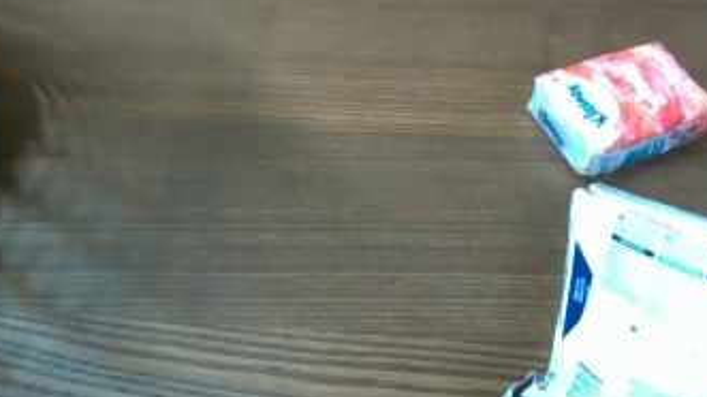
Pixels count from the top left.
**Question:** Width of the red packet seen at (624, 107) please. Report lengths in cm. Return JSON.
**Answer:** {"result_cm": 7.3}

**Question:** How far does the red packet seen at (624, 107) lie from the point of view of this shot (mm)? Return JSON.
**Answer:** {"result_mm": 326}

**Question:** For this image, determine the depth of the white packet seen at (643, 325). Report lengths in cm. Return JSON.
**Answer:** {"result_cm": 27.1}

